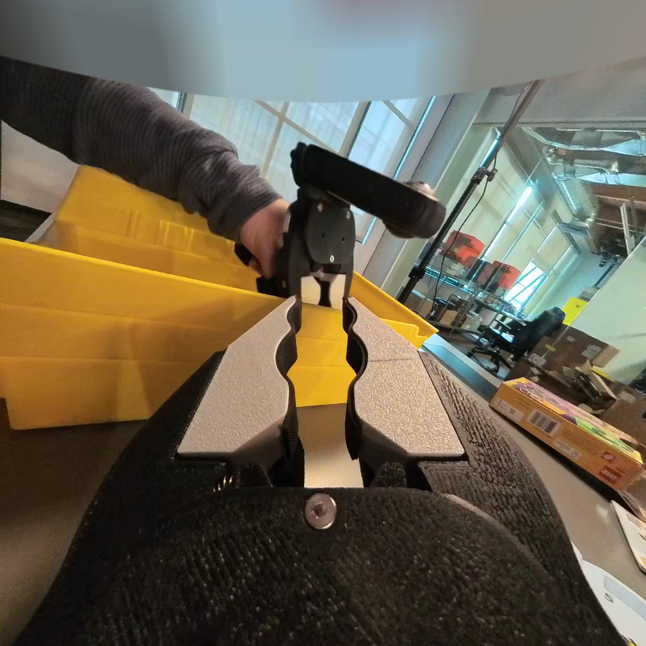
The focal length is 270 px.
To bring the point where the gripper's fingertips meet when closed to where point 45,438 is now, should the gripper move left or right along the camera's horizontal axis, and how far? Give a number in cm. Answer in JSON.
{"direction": "left", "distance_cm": 14.0}

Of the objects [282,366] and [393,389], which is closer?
[393,389]

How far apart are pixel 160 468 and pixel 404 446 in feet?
0.18

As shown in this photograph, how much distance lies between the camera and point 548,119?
246.8 centimetres

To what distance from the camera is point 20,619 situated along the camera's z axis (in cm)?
9.0

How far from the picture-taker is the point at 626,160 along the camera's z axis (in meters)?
3.07

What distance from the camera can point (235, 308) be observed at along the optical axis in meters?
0.14

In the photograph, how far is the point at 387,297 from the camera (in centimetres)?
30.6

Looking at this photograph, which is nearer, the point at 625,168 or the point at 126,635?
the point at 126,635

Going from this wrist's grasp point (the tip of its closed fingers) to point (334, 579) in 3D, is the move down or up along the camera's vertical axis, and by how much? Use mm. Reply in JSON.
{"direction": "down", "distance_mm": 53}

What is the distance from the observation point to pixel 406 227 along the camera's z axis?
16.8 centimetres

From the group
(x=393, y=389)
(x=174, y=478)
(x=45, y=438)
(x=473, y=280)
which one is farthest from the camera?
(x=473, y=280)

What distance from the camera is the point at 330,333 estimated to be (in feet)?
0.62

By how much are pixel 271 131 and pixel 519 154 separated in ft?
12.76

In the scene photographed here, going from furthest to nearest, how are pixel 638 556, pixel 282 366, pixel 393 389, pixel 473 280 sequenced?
pixel 473 280 → pixel 638 556 → pixel 282 366 → pixel 393 389

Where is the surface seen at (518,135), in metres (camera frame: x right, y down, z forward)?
(2.667, -2.562, 3.695)

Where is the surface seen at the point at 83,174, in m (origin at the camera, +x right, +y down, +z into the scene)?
(-0.199, -0.124, 0.225)

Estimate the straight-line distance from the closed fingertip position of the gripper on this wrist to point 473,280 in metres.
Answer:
5.05

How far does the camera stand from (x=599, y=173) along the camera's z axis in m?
3.36

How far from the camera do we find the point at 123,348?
12.9 cm

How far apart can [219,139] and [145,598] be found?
0.29m

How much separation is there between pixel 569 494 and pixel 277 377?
0.40 m

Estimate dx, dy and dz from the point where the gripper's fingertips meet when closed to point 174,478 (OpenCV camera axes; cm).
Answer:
(-3.2, 4.7, -9.4)

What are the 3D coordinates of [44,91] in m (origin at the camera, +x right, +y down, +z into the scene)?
(-0.209, -0.174, 0.204)

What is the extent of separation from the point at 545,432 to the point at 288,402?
45.9cm

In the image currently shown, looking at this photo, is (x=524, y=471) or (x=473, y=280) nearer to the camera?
(x=524, y=471)

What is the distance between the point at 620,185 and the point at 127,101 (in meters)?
5.68
